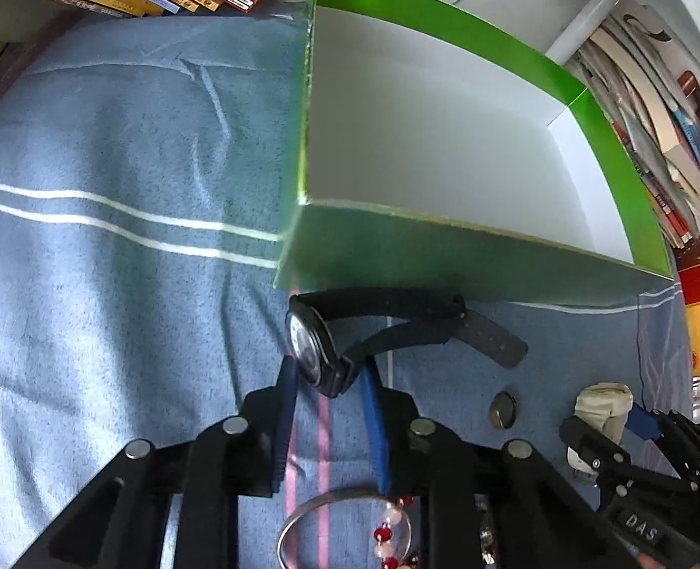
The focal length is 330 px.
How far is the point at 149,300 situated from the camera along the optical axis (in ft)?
0.395

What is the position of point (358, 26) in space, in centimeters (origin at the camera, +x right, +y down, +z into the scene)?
(1.0, -18.9, 18.3)

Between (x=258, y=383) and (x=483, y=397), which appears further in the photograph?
(x=483, y=397)

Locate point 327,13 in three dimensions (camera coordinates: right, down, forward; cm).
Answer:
(-1.2, -19.2, 17.1)

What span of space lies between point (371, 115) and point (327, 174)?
6.1cm

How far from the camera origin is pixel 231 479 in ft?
0.203

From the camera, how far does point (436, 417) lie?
0.144 metres

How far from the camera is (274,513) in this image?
0.109 m

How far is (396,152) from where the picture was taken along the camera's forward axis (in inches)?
7.23

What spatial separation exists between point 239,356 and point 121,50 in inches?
9.67

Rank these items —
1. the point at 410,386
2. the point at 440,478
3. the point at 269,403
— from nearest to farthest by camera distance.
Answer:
the point at 440,478 → the point at 269,403 → the point at 410,386

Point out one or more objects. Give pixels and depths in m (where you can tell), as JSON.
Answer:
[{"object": "cream watch", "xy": [601, 402]}, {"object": "black watch", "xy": [317, 349], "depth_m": 0.115}, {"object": "green box", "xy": [433, 269], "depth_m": 0.119}]

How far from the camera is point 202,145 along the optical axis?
0.150 meters

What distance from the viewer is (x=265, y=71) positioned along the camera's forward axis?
180mm

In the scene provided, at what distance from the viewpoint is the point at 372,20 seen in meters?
0.180

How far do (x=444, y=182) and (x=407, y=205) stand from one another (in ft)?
0.122

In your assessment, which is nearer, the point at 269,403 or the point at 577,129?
the point at 269,403

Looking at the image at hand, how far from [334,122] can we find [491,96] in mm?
170
